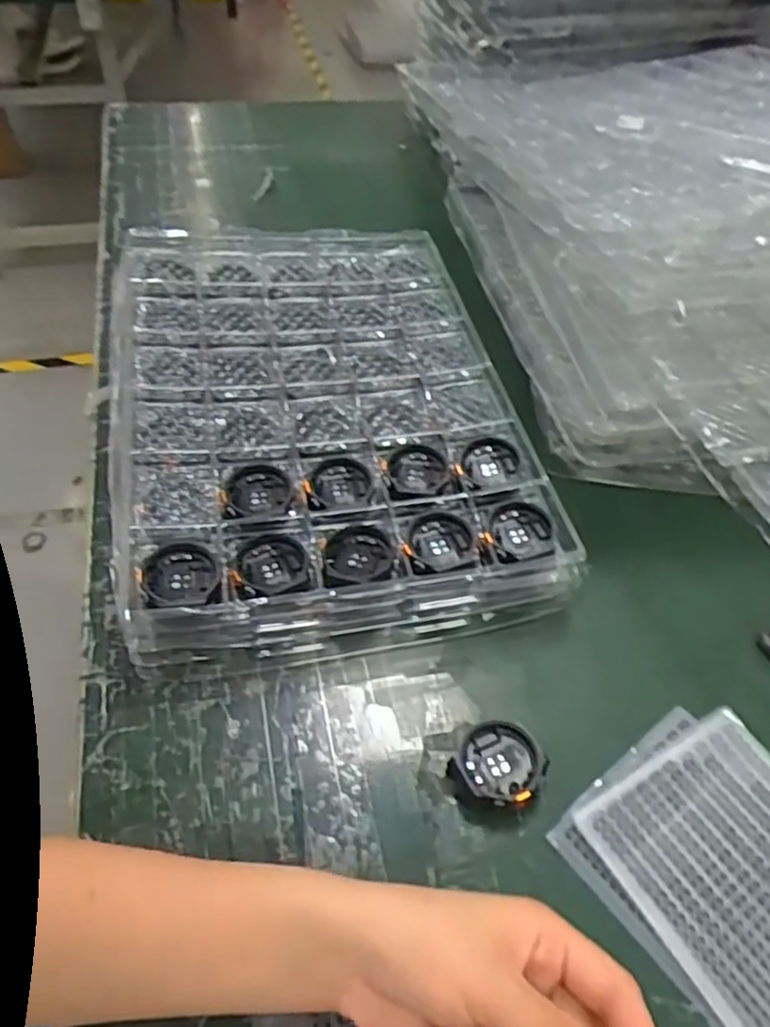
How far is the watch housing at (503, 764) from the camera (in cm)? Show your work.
Edges: (447, 764), (548, 764)
True span ~ 6.0 cm
Span in pixels = 548 - 447 = 101 px
Focal length ~ 730 px
Distance = focal length * true span / span in pixels = 730 * 6.0 / 101 = 43.4 cm
